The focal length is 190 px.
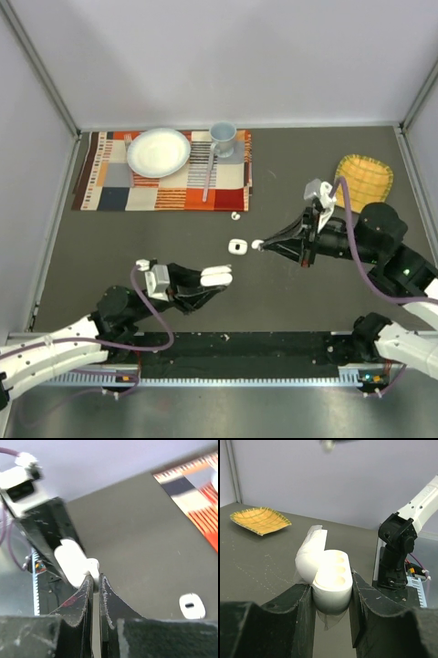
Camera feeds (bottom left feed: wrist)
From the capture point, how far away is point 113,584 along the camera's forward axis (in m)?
0.50

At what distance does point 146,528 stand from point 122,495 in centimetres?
19.1

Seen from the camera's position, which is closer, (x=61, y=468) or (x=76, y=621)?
(x=76, y=621)

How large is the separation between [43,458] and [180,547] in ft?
1.82

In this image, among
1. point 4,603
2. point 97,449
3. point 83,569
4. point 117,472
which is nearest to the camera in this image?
point 83,569

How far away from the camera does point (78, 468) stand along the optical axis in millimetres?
738

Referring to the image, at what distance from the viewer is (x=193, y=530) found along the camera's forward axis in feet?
1.78

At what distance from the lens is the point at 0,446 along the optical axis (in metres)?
0.61

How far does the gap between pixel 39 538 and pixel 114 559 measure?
298mm

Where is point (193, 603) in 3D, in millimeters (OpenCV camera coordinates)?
(178, 114, 403)

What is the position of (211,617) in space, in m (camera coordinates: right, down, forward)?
(0.215, 0.143, 0.401)

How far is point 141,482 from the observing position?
73.1 centimetres

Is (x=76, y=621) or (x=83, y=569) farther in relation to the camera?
(x=83, y=569)

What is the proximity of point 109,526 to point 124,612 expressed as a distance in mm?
561

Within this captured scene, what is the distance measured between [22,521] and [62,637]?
27.1 centimetres

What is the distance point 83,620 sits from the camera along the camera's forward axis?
0.07 m

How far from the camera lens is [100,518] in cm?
66.3

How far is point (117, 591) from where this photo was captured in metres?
0.48

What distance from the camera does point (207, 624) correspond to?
0.112ft

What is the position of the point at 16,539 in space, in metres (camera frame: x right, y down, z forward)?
(-0.344, -0.036, 0.700)

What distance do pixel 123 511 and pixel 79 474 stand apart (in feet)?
0.83

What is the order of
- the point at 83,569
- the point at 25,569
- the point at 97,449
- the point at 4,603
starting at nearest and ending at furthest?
the point at 83,569 → the point at 4,603 → the point at 25,569 → the point at 97,449

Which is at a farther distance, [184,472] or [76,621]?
[184,472]
